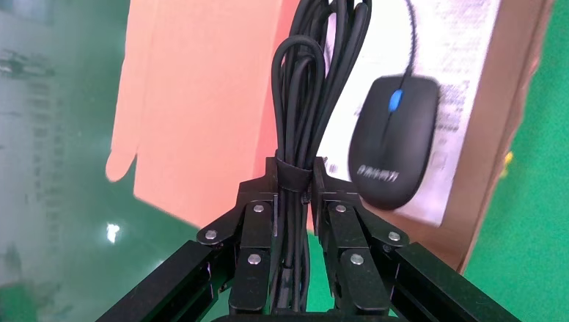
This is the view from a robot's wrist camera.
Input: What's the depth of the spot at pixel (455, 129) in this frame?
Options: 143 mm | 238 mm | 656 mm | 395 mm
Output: 238 mm
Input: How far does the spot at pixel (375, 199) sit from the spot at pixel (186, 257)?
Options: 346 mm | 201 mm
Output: 201 mm
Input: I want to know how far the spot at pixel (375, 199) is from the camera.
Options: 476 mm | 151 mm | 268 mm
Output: 268 mm
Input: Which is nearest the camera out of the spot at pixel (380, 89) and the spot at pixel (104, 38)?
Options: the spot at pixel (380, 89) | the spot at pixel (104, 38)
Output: the spot at pixel (380, 89)
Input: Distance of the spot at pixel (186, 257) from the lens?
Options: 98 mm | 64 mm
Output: 98 mm
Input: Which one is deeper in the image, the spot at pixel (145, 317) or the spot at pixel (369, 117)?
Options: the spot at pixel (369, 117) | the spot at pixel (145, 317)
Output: the spot at pixel (369, 117)
